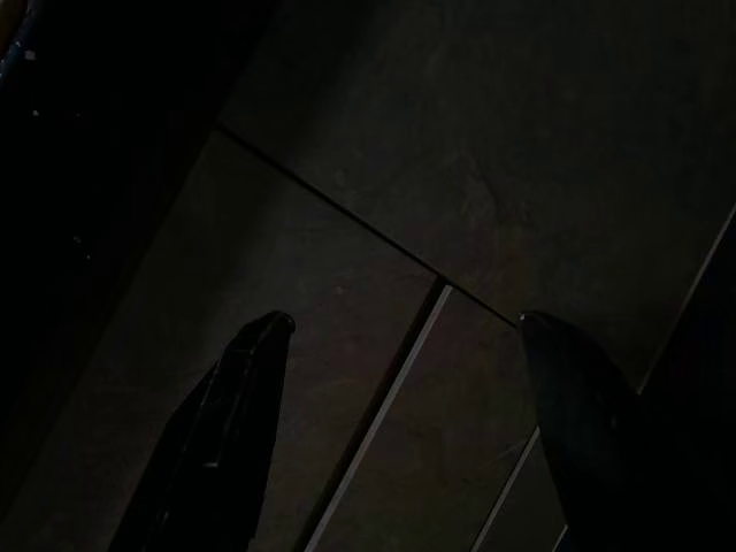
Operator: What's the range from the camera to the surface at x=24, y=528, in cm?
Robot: 25.2
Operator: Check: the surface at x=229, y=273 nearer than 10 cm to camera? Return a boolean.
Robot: False
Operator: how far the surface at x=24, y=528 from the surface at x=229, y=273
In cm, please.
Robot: 17.1
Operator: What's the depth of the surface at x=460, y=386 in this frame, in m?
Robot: 0.395
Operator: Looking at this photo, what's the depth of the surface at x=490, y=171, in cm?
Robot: 33.8
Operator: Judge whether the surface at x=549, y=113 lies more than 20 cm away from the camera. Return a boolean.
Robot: True
